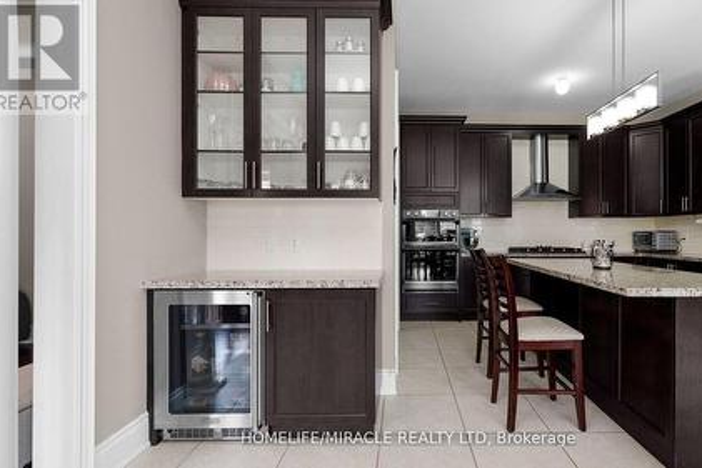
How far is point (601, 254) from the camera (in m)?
2.764
